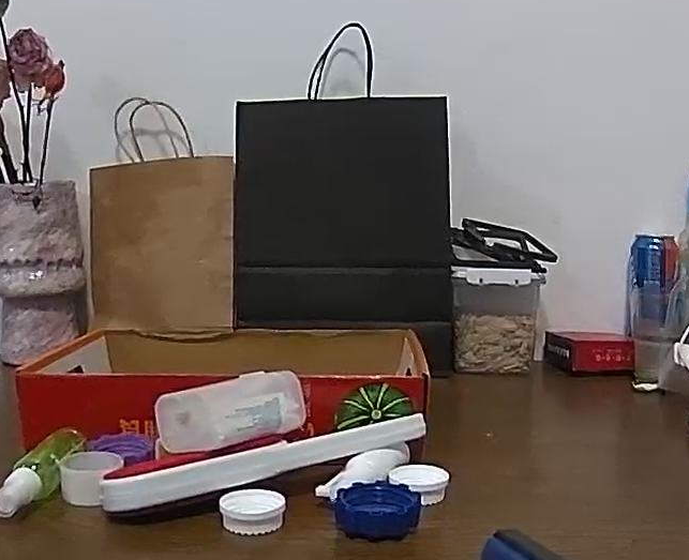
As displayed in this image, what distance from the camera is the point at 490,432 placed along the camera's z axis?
68.9 centimetres

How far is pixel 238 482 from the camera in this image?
49.6cm

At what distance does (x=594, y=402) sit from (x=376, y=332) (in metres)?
0.24

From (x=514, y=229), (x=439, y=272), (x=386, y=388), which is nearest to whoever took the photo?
(x=386, y=388)

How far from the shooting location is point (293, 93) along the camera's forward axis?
1020mm

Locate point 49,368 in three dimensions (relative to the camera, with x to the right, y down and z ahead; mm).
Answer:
(-255, 76, 657)

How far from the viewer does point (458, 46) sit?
99.8cm

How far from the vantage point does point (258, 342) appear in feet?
2.68

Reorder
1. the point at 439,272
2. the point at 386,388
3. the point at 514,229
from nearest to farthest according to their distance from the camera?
the point at 386,388, the point at 439,272, the point at 514,229

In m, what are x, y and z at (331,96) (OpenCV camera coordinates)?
(-0.013, -0.236, 1.015)

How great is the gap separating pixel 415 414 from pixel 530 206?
1.638 feet

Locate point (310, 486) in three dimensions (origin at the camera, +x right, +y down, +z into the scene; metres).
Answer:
(-0.022, 0.144, 0.545)

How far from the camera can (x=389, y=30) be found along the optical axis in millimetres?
1002

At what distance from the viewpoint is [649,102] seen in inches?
38.70

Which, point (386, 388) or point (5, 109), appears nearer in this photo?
point (386, 388)

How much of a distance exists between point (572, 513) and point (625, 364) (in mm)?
459

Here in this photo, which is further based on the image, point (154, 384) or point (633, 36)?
point (633, 36)

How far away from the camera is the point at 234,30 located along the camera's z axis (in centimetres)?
101.7

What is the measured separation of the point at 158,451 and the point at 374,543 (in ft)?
0.61

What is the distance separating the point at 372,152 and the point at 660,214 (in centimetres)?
39.8

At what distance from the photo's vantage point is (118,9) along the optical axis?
40.41 inches

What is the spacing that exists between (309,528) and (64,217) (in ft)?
2.11

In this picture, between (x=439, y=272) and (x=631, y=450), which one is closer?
(x=631, y=450)
